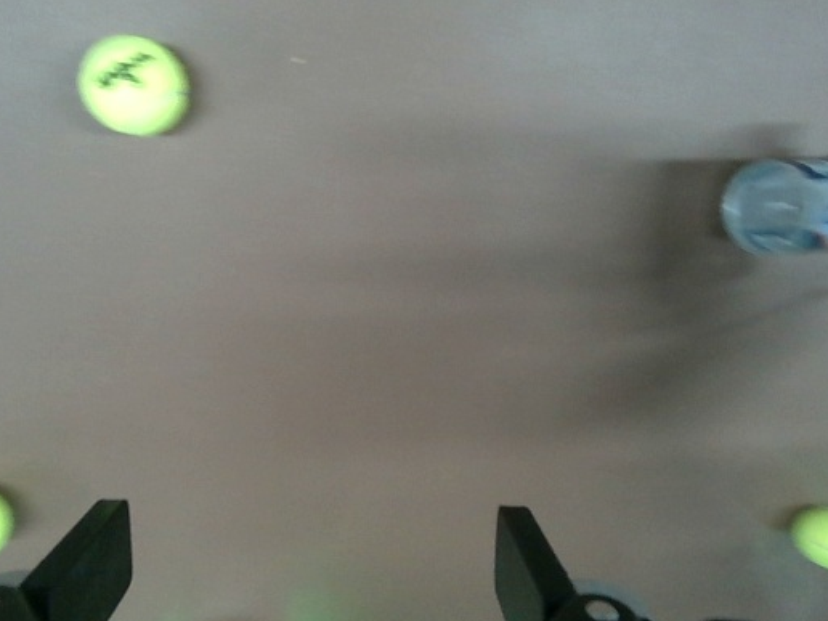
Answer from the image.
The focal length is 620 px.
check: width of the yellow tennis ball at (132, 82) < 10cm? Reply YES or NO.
YES.
